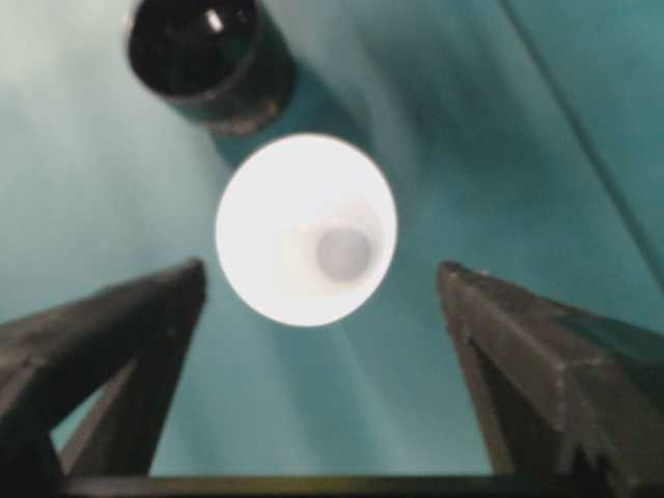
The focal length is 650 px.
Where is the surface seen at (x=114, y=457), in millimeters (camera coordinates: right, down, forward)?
(-34, 26, 96)

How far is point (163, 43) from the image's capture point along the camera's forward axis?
33.1 cm

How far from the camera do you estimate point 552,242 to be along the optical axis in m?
0.318

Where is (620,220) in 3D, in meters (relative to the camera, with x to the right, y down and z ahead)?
(0.134, -0.029, 0.313)

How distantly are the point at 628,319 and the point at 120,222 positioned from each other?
0.277 m

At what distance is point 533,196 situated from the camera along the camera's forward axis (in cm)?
32.3

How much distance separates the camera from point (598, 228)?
1.031ft

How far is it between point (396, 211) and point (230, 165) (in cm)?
9.8

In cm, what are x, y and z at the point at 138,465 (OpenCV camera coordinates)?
(-3.3, 2.9, 10.2)

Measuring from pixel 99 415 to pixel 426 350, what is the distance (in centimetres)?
24.3

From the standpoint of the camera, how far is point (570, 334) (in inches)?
3.04

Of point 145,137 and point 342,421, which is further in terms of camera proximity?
point 145,137

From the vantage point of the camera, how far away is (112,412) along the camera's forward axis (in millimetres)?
96

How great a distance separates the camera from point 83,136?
1.275 ft

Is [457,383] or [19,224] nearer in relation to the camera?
[457,383]

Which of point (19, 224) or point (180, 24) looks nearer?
point (180, 24)

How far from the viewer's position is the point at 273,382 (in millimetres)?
342

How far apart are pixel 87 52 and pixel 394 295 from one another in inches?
9.68

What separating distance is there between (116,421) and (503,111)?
284mm

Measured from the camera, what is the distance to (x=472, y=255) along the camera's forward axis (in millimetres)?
326

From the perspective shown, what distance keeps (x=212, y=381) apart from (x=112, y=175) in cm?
13.6
